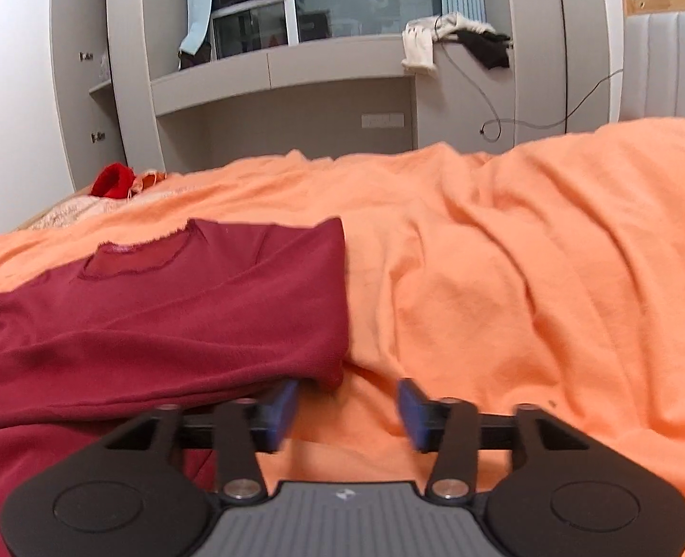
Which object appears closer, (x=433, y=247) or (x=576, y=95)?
(x=433, y=247)

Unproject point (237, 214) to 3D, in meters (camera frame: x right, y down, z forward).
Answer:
(-0.128, -0.080, 0.419)

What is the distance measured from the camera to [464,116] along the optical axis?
1.427m

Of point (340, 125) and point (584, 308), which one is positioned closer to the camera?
point (584, 308)

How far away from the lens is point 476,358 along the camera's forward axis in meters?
0.183

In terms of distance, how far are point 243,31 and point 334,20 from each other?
0.629 metres

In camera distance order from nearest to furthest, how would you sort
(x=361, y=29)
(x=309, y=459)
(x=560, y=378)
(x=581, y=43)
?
(x=309, y=459) < (x=560, y=378) < (x=581, y=43) < (x=361, y=29)

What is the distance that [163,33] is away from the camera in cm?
150.3

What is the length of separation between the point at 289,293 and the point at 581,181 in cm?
28.6

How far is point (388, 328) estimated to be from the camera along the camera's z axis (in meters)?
0.193

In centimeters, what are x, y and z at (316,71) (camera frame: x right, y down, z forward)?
(-12.1, -95.2, 143.4)

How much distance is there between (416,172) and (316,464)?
39.0 centimetres

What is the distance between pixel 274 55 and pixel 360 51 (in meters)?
0.398

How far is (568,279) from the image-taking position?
0.198m

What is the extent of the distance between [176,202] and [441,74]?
53.43 inches

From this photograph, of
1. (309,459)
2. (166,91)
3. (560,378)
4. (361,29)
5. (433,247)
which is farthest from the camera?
(361,29)

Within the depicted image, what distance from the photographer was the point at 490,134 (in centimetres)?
143.8

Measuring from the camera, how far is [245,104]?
2017 mm

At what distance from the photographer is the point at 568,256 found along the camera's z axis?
0.213 meters

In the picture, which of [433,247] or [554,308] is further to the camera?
[433,247]

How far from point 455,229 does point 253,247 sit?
0.170 m

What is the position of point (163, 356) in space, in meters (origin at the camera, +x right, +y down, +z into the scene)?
(-0.105, 0.043, 0.185)

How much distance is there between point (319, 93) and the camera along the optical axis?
194.5 cm
